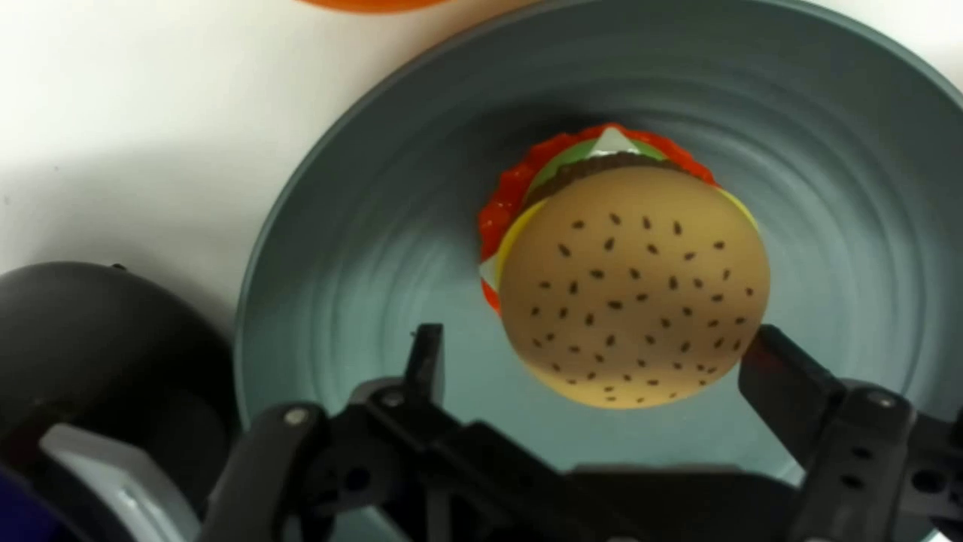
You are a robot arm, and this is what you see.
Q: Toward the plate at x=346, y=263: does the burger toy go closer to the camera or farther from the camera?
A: farther
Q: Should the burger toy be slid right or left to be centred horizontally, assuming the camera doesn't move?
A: left
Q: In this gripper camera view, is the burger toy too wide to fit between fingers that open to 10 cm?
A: nope
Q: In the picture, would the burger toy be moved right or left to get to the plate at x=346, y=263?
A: left
